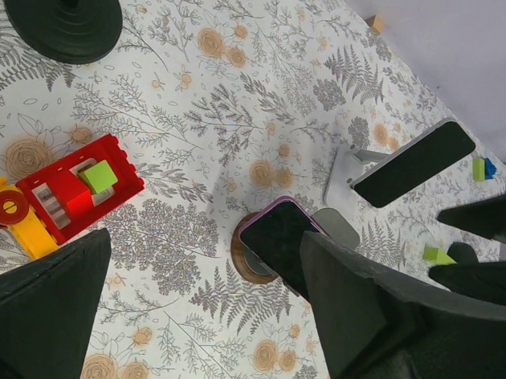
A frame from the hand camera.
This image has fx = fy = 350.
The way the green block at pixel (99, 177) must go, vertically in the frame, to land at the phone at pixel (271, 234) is down.
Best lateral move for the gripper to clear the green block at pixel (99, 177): right.
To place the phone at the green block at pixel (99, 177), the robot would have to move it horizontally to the left in the image.
